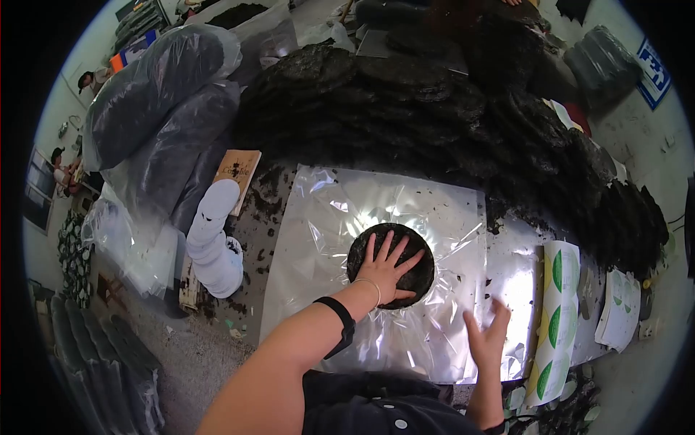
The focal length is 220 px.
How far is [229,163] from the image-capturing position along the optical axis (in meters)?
0.579

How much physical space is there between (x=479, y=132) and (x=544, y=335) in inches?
22.78

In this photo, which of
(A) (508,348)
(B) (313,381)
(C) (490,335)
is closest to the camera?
(C) (490,335)

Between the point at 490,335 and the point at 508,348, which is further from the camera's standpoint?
the point at 508,348

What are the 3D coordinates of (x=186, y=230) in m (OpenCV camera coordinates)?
(-0.500, 0.007, 0.482)

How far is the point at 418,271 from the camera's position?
1.521ft

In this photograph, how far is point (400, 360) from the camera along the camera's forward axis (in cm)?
39.8

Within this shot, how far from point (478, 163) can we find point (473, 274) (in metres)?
0.281

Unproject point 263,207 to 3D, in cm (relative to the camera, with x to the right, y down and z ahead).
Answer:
(-27.0, -5.3, 55.5)

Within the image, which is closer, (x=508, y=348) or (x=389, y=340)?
(x=389, y=340)

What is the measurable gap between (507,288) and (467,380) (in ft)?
0.871

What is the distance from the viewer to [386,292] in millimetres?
428

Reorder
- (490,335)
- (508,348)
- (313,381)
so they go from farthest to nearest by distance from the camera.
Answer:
(508,348) > (313,381) > (490,335)

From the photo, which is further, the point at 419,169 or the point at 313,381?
the point at 419,169

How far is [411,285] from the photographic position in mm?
460

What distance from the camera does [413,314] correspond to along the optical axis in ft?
1.365

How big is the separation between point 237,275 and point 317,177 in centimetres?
32.2

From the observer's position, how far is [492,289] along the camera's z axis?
498 mm

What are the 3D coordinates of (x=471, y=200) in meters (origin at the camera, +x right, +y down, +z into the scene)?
(0.295, -0.073, 0.558)

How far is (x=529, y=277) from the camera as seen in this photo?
50.9cm

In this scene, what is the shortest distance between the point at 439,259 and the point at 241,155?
62.6 centimetres

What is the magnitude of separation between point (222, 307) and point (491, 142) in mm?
800

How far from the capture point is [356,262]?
18.11 inches
